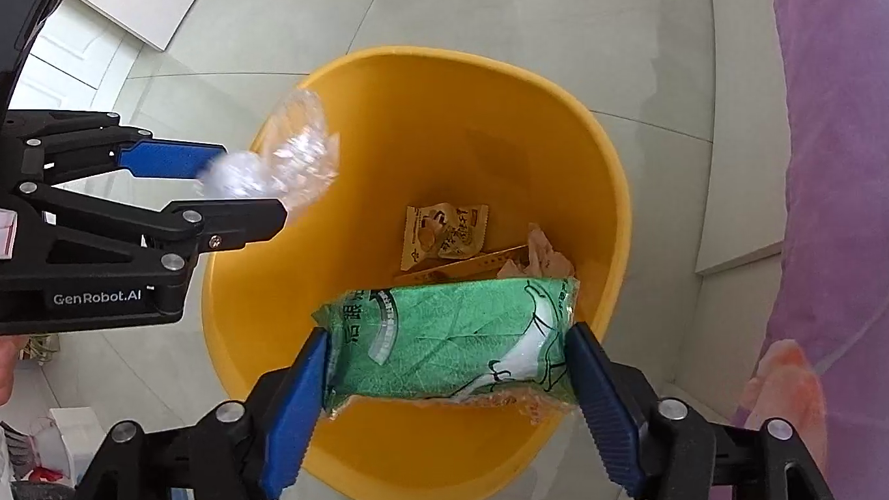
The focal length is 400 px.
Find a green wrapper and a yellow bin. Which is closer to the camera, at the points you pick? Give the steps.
Green wrapper: at (459, 339), depth ≈ 10.8 cm
Yellow bin: at (430, 127), depth ≈ 27.2 cm
Compare the depths: 10.8 < 27.2
Closer: green wrapper
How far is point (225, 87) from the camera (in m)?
0.79
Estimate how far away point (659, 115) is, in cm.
52.0
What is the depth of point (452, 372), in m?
0.10
